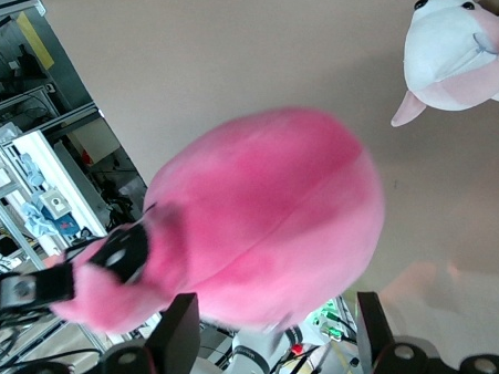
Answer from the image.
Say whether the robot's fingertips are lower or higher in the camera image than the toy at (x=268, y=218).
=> Lower
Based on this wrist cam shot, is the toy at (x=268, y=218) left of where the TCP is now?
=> Yes
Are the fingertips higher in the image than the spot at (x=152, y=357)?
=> Yes
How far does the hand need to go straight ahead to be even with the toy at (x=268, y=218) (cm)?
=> 17 centimetres
